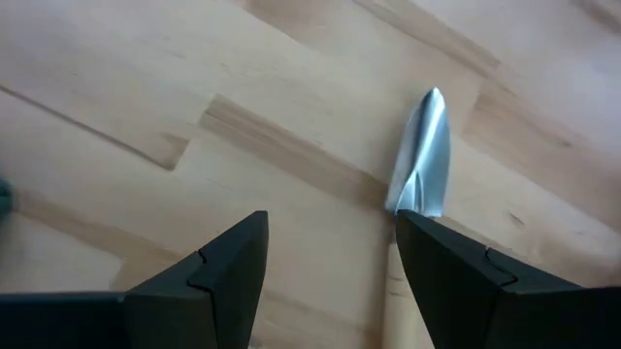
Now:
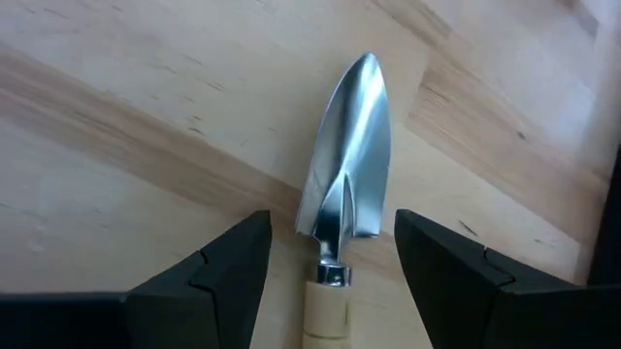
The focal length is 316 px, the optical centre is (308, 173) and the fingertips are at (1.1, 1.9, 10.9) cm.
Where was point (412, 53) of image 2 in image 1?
[467, 82]
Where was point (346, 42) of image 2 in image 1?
[415, 77]
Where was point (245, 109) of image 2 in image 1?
[347, 127]
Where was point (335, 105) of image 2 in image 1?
[408, 124]
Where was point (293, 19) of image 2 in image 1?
[377, 64]
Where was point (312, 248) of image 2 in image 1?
[393, 224]
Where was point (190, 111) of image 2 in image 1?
[314, 129]
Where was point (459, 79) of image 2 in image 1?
[508, 101]
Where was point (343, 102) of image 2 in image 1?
[415, 122]
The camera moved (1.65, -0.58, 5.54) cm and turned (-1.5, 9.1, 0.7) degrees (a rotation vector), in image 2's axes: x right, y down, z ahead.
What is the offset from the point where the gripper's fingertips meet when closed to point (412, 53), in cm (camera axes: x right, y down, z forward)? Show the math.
Same point in image 1: (467, 82)
Lens distortion: small
Corrected for the turn = (467, 82) rotated by (1.5, -9.1, -0.7) degrees = (408, 77)
Shift in y = 77 - 53 = 24 px
Pixels from centre = 77 - 173 = -96 px
Depth = (focal length * move down - pixels from centre * move ahead) / shift = (316 * (-0.58) - (-96) * 5.54) / 24 = (-183.28 - (-531.84)) / 24 = 348.56 / 24 = 14.5 cm
Right of the camera = (x - centre x) * depth / focal length = (412 - 308) * 14.5 / 316 = 4.8 cm
Down from the camera = (y - centre y) * depth / focal length = (53 - 173) * 14.5 / 316 = -5.5 cm
Offset = (right, down, depth) - fingertips = (4.8, -5.5, 14.5) - (1.1, 1.9, 10.9) = (3.7, -7.4, 3.6) cm
Between the fingers? no
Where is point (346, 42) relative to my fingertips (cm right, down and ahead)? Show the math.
Same point in image 1: (415, 77)
Lens distortion: small
Corrected for the turn = (415, 77) rotated by (1.5, -9.1, -0.7) degrees = (361, 71)
Shift in y = 71 - 42 = 29 px
Pixels from centre = 71 - 173 = -102 px
Depth = (focal length * move down - pixels from centre * move ahead) / shift = (316 * (-0.58) - (-102) * 5.54) / 29 = (-183.28 - (-565.08)) / 29 = 381.8 / 29 = 13.2 cm
Right of the camera = (x - centre x) * depth / focal length = (346 - 308) * 13.2 / 316 = 1.6 cm
Down from the camera = (y - centre y) * depth / focal length = (42 - 173) * 13.2 / 316 = -5.5 cm
Offset = (right, down, depth) - fingertips = (1.6, -5.5, 13.2) - (1.1, 1.9, 10.9) = (0.5, -7.4, 2.3) cm
Between the fingers? no
